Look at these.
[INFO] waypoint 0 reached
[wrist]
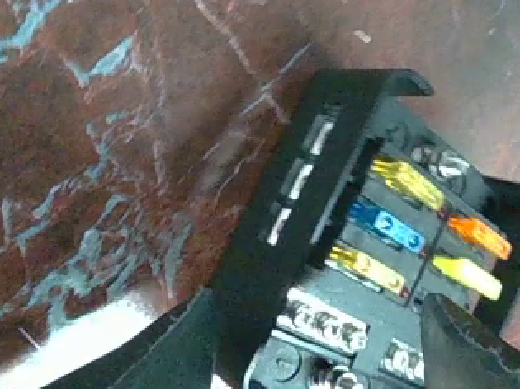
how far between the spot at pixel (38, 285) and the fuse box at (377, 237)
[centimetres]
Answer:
Roughly 8.2 centimetres
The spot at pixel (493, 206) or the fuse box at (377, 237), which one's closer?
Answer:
The fuse box at (377, 237)
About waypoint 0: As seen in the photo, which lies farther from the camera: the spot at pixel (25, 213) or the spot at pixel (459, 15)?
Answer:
The spot at pixel (459, 15)
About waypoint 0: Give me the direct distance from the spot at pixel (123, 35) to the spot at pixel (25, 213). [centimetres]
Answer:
Roughly 4.5 centimetres
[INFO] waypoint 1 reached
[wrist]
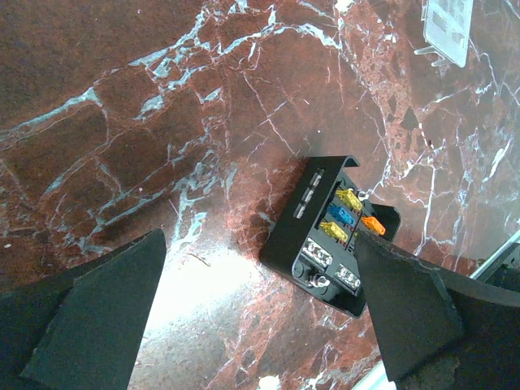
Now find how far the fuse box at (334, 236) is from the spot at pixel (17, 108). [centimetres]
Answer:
Roughly 17.9 centimetres
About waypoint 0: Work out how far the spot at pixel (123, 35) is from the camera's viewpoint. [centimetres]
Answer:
Roughly 15.1 centimetres
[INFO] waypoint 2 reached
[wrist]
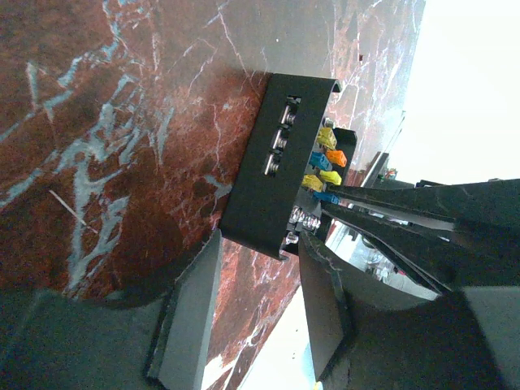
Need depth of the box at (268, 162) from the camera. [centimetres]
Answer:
Roughly 14.8 centimetres
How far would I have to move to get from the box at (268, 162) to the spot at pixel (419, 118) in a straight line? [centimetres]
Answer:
Roughly 69.9 centimetres
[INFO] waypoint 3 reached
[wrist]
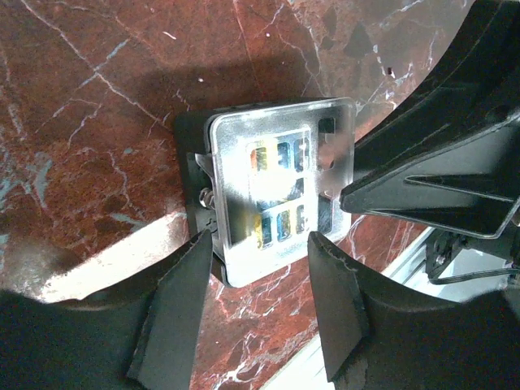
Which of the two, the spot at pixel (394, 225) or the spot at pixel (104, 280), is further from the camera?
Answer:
The spot at pixel (394, 225)
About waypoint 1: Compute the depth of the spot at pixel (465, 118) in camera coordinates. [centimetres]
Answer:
Roughly 37.8 centimetres
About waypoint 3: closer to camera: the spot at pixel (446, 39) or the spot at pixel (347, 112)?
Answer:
The spot at pixel (347, 112)
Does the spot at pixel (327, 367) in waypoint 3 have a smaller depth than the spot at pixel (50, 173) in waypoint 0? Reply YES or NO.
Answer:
YES
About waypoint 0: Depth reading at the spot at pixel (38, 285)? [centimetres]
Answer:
Roughly 15.0 centimetres
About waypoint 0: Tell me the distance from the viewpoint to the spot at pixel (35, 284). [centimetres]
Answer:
Roughly 14.9 centimetres
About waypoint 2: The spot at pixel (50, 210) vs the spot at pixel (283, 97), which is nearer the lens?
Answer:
The spot at pixel (50, 210)
